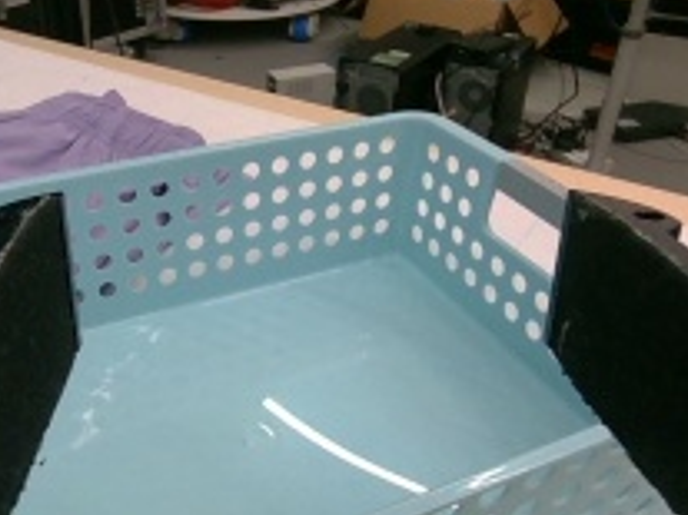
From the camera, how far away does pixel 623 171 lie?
85.42 inches

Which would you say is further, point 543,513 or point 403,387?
point 403,387

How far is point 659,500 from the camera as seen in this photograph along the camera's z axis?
0.839 ft

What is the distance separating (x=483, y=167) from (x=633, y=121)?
218.9 cm

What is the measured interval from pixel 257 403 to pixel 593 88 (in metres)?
2.552

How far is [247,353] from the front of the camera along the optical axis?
13.26 inches

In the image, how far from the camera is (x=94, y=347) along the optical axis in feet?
1.085

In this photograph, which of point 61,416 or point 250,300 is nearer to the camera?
point 61,416

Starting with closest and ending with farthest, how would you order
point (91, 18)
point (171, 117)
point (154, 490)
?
point (154, 490) < point (171, 117) < point (91, 18)

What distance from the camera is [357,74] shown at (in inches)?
69.39

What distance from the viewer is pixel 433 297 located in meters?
0.386

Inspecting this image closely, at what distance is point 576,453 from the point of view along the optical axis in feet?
0.646

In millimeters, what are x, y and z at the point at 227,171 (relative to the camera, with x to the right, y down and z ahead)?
(-55, -41, 338)

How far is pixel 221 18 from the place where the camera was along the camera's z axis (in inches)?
112.42

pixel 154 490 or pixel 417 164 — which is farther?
pixel 417 164

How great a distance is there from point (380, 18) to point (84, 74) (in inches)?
85.99

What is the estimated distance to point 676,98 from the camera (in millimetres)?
1808

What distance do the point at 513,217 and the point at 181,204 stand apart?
222 millimetres

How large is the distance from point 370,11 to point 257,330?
2517 mm

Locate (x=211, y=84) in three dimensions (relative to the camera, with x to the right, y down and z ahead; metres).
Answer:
(-0.119, -0.154, 0.638)

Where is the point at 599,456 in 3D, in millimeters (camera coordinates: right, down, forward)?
(70, 56, 209)

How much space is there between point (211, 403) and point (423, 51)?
1.654 meters

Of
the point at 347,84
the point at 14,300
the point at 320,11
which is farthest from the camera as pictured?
the point at 320,11
